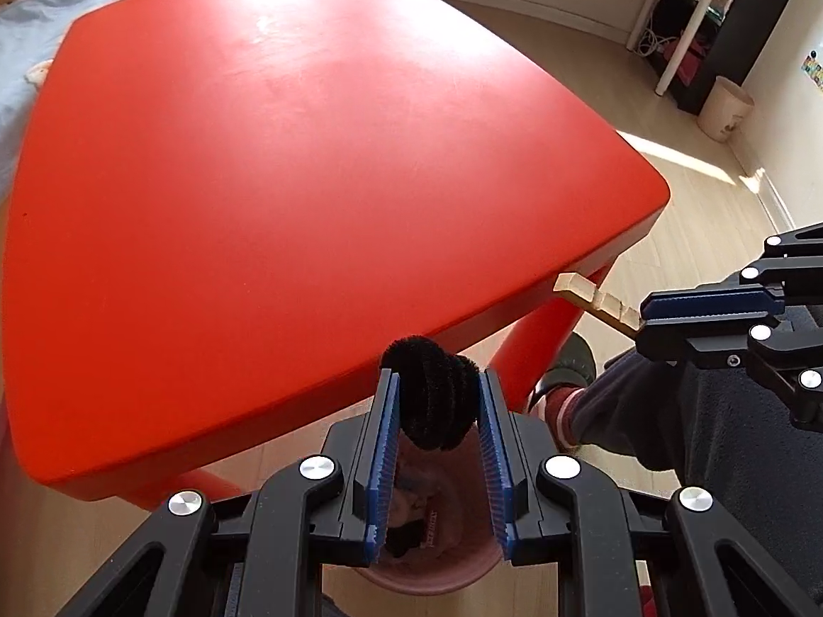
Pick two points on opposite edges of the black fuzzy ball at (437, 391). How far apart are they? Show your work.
Actual span ≈ 3.3 cm
Edge pixels: (420, 336), (454, 447)
Apparent span = √((454 − 420)² + (447 − 336)²) = 116 px
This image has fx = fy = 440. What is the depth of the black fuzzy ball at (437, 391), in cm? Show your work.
Depth = focal length × actual span ÷ apparent span = 440 × 3.3 ÷ 116 = 12.5 cm
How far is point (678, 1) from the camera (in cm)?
148.2
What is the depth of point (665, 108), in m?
1.526
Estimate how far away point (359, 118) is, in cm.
32.0
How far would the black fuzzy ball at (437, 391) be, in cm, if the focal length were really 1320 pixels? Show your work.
Depth = focal length × actual span ÷ apparent span = 1320 × 3.3 ÷ 116 = 37.6 cm
